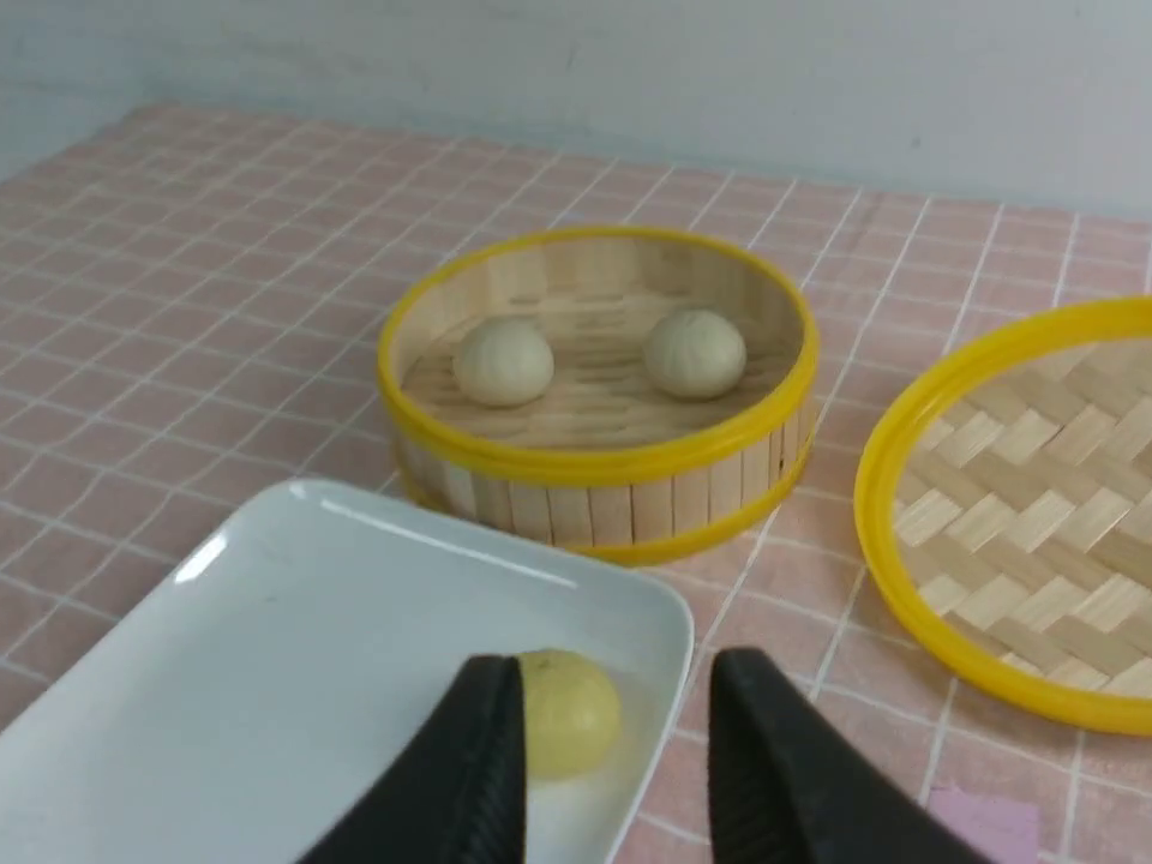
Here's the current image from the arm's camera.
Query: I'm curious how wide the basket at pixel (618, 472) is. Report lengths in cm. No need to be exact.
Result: 20
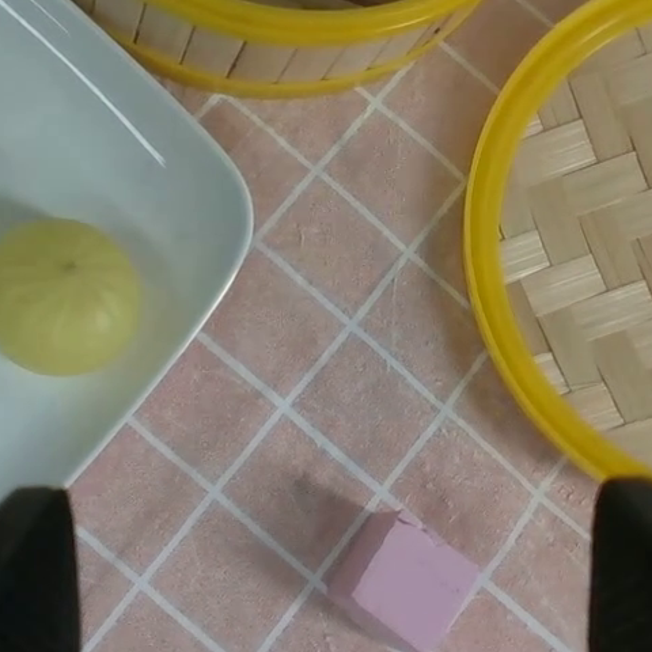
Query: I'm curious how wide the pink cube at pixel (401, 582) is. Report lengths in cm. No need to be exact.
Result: 4
